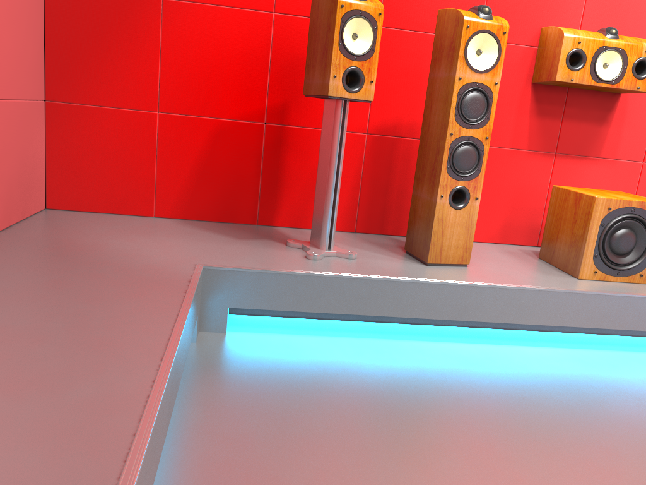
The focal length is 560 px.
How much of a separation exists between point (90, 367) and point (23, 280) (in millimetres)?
648

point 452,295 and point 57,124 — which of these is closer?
point 452,295

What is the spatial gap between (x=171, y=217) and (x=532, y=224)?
1.87 metres

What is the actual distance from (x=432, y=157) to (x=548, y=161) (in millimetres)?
915

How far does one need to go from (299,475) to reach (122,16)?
2.13 metres

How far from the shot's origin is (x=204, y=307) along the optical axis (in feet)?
6.70

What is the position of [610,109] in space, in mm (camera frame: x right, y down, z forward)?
(1477, -682, 2875)

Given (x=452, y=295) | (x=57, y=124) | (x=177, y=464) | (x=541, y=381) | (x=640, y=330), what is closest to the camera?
(x=177, y=464)

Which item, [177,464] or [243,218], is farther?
[243,218]

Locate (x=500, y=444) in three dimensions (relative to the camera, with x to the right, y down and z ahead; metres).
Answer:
(0.49, 0.55, 1.53)

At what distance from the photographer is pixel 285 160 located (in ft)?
8.97

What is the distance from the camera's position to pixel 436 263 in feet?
7.74

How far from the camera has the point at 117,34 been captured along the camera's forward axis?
251 cm

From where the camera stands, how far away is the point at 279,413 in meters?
1.57

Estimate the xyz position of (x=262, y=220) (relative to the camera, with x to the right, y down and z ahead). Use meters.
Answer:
(-0.30, -0.11, 2.79)

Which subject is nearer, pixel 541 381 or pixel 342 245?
pixel 541 381

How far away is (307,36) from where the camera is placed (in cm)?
261

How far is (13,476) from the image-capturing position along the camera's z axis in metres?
0.84

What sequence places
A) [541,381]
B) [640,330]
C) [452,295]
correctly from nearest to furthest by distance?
[541,381]
[452,295]
[640,330]

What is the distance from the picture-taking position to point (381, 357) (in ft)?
6.60

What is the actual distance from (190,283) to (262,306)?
35 cm

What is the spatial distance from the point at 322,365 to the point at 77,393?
0.94 metres

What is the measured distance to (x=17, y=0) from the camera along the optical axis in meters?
2.18
